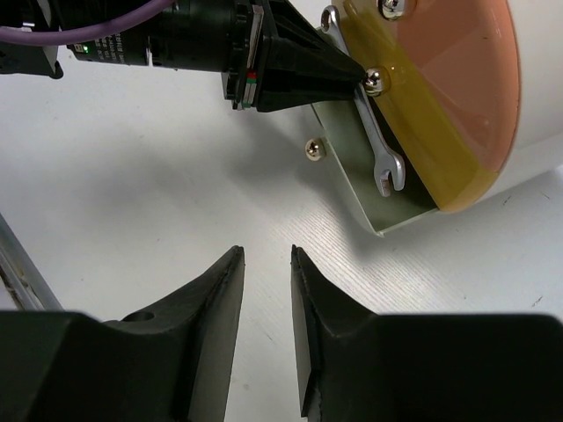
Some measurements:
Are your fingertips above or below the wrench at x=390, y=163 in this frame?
below
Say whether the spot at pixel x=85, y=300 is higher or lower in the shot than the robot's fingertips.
lower
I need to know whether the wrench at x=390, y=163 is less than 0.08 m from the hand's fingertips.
no
